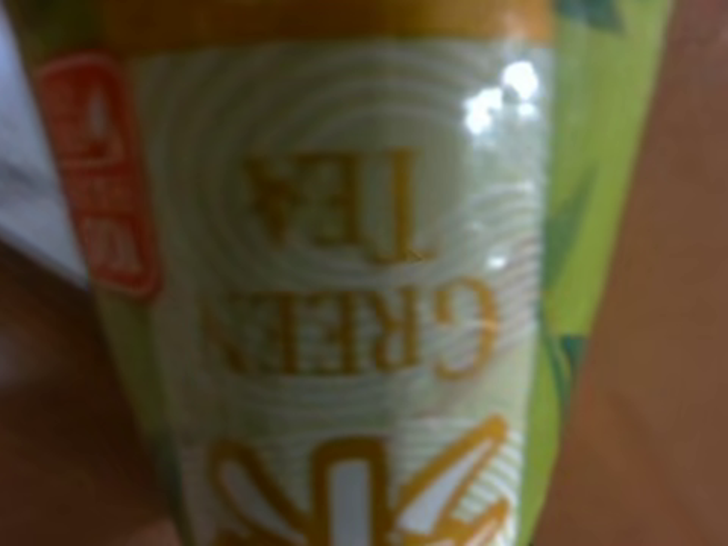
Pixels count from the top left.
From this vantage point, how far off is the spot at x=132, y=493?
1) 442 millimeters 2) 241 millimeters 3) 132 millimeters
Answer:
3
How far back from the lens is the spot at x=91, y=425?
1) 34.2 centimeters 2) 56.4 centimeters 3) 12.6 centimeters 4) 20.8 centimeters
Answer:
3
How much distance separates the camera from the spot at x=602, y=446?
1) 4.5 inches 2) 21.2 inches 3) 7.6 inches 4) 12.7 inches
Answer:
4
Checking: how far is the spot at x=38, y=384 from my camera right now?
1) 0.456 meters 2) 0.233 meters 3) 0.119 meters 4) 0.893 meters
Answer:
3
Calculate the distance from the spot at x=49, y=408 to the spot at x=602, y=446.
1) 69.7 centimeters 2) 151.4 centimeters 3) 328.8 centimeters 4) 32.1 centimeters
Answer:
4
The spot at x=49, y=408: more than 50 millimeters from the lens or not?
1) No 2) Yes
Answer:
2
